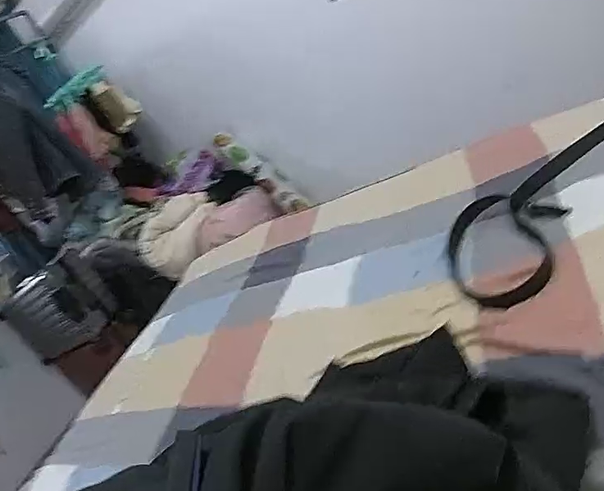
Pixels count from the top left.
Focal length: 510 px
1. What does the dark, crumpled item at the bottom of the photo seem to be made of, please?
Fabric
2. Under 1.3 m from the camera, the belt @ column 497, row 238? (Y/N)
Y.
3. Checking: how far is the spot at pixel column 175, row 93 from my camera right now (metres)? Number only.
2.48
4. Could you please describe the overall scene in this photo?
The photo shows a tilted view of a bed covered with a checked sheet in several soft colours, with dark fabric and a black strap lying on it. Beyond the bed, a pile of assorted clothes and fabrics sits against a pale wall, and more garments hang at the left.
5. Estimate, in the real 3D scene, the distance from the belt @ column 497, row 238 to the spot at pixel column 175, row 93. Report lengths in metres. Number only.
2.08
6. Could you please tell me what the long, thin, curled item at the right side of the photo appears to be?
A black belt or strap
